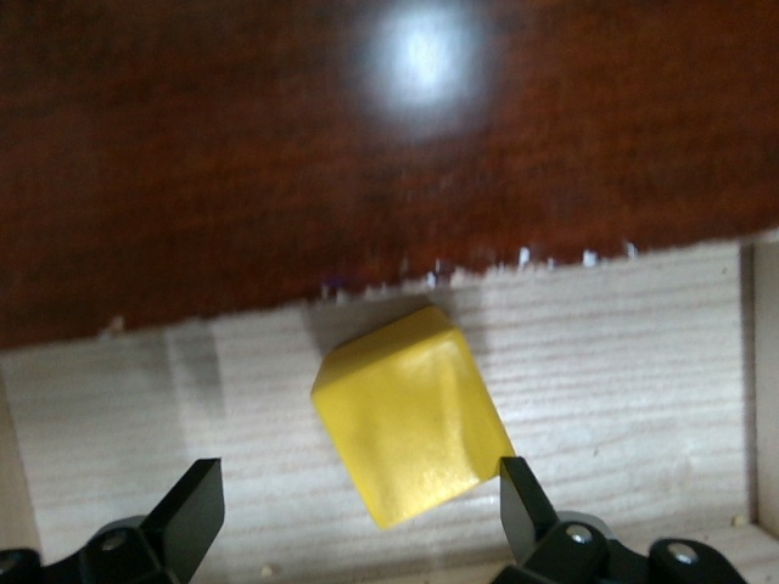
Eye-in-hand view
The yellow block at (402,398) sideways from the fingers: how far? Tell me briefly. Best guess: 0.014 m to the right.
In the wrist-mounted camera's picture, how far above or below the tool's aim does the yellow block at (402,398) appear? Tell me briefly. 0.031 m up relative to the gripper axis.
